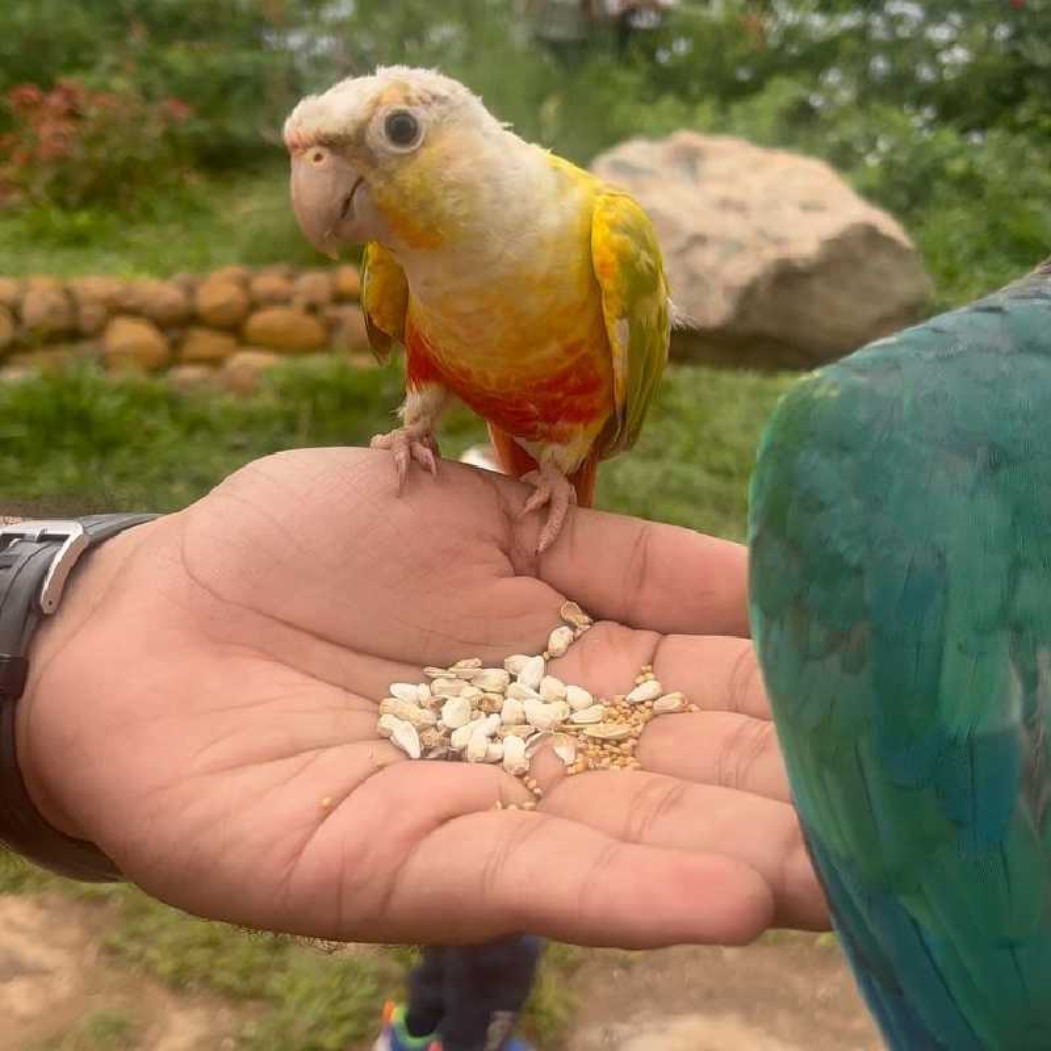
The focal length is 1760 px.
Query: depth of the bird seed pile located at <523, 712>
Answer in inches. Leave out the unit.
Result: 15.2
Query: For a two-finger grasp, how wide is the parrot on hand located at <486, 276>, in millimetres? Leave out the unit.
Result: 68
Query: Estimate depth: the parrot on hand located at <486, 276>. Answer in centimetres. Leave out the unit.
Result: 41.3
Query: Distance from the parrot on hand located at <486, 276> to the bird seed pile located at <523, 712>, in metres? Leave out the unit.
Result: 0.104
